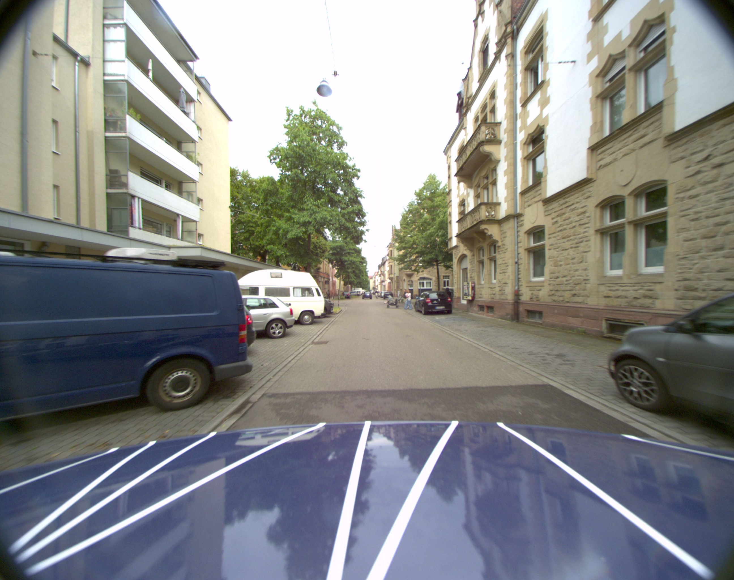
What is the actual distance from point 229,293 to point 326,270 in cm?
5060

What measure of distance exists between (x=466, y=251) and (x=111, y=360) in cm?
1689

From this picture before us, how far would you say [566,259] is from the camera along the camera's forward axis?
8.26m

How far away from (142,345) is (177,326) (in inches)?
15.6

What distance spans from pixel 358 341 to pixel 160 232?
630 inches

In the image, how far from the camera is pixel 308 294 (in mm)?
11974

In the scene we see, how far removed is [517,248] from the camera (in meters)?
10.8

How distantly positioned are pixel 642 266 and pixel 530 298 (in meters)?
4.11

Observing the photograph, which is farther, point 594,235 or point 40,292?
point 594,235

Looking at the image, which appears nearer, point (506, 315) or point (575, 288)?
point (575, 288)

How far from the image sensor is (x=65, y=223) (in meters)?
11.3

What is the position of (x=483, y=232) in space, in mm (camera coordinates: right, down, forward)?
(5922, -3077, 13275)

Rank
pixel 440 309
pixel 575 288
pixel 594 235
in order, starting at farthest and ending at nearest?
pixel 440 309 > pixel 575 288 > pixel 594 235

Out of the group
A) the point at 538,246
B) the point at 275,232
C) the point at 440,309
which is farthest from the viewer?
the point at 275,232

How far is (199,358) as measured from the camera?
345cm

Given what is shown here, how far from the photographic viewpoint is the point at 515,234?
10945 millimetres

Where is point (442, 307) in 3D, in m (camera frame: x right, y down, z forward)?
(4.23, 0.83, 14.80)

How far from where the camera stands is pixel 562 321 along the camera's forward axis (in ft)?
27.7

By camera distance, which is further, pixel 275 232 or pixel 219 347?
pixel 275 232

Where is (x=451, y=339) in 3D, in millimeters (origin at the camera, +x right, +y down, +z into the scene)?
(2629, 1487, 8178)

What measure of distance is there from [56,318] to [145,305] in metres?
0.73

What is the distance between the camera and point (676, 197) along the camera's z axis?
17.4 feet

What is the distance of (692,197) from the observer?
16.5 feet
